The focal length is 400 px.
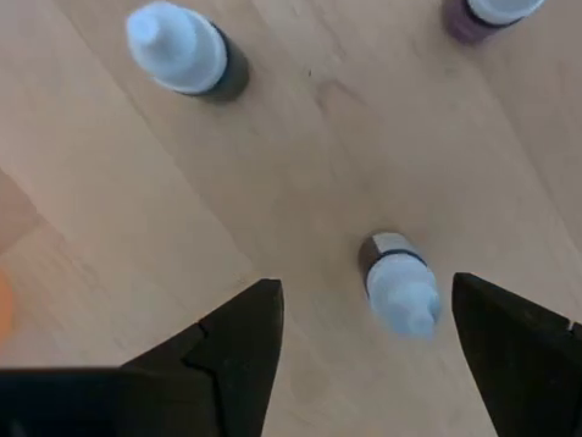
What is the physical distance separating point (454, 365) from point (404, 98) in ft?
0.296

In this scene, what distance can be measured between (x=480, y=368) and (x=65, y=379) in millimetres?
83

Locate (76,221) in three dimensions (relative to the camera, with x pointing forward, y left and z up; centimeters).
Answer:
(13.3, 6.9, -0.1)

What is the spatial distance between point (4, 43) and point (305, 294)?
0.390ft

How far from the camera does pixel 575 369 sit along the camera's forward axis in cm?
5.6

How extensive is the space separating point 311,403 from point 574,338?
0.096 metres

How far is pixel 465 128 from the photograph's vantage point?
0.115 metres

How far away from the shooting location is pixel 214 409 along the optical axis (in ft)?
0.191

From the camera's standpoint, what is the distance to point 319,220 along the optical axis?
12.5 cm

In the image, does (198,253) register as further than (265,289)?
Yes

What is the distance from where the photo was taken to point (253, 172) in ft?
0.408

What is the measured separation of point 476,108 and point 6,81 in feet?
0.468

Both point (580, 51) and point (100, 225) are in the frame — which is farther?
point (100, 225)

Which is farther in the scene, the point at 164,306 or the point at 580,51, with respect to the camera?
the point at 164,306

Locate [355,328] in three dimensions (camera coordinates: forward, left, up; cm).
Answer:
(13.0, -2.2, -3.7)

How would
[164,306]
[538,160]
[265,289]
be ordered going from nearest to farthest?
[265,289] < [538,160] < [164,306]

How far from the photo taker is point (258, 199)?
12.6 centimetres

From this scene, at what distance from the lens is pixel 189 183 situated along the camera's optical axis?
0.418 ft

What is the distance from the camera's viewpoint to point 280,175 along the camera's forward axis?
0.123m

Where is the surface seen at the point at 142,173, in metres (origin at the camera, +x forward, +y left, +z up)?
(0.128, 0.046, 0.014)

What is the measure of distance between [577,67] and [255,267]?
11.6 cm

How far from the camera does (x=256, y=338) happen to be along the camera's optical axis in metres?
0.077

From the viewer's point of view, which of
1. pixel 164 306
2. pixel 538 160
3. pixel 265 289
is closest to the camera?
pixel 265 289
